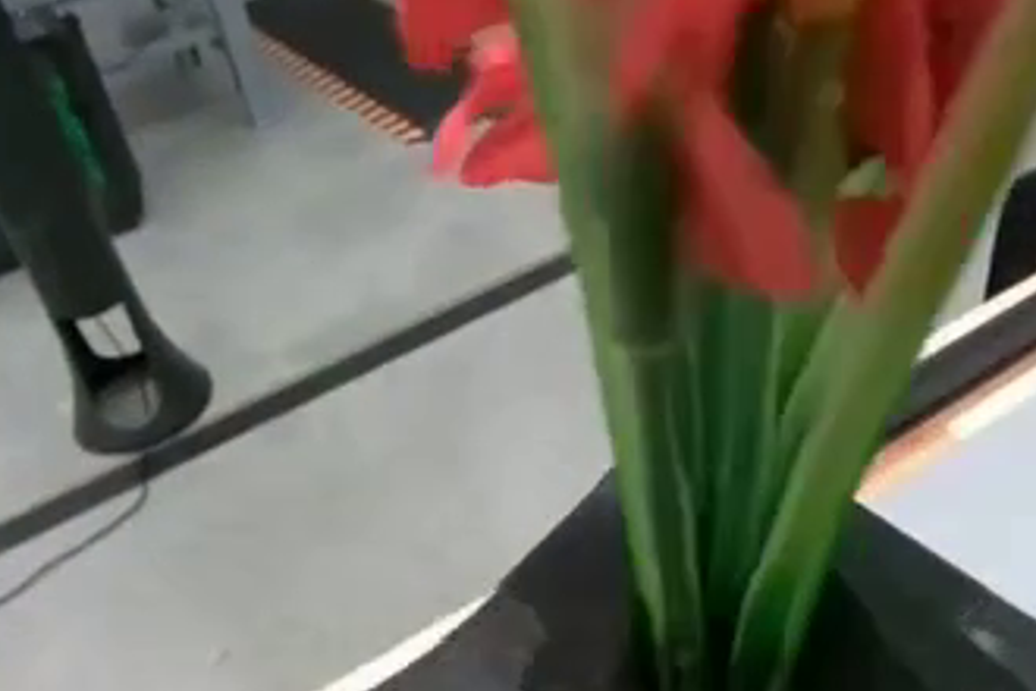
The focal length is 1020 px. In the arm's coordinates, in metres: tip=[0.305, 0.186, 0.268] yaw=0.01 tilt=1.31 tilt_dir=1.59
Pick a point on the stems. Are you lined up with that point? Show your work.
Stems: pixel (701, 516)
Going straight down, the gripper lands at: (712, 513)
Offset right in the picture ≈ -0.003 m
Offset up in the picture ≈ -0.022 m
Picture right, in the arm's axes = (cos(yaw), sin(yaw)) = (cos(0.01), sin(0.01)) = (1.000, 0.010)
Picture up, in the arm's axes = (-sin(yaw), cos(yaw)) = (-0.010, 1.000)
Move = offset right × picture right + offset up × picture up = -0.003 × (1.000, 0.010) + (-0.022) × (-0.010, 1.000) = (-0.003, -0.022) m
Target = tip + move = (0.305, 0.186) + (-0.003, -0.022) = (0.302, 0.164) m
Length of the move = √((-0.003)² + (-0.022)²) = 0.022 m
Lined up (within 0.02 m)? 0.022 ≥ 0.02, so no
